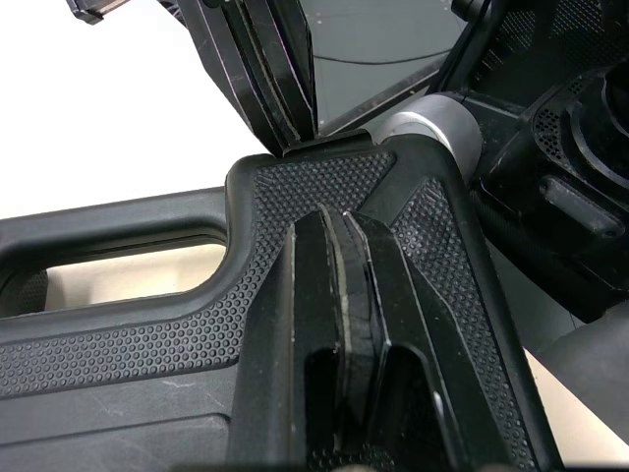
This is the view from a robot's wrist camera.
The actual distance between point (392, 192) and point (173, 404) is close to 74mm.
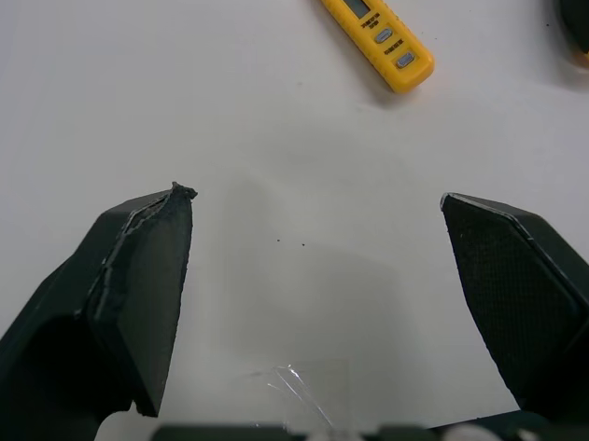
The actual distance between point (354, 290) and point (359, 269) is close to 7mm.
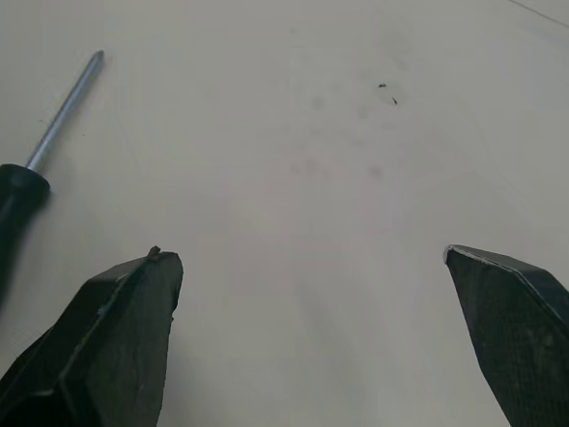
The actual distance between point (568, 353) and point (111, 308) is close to 73mm.
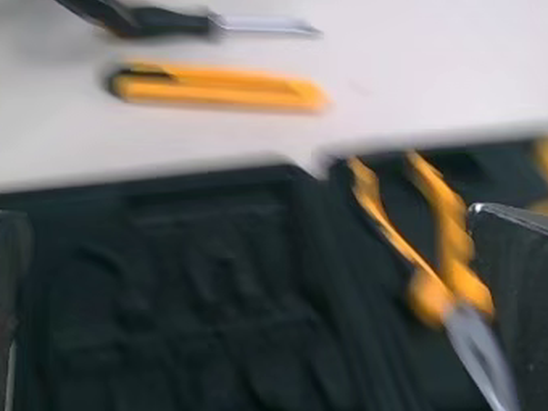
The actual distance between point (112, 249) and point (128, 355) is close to 59mm.
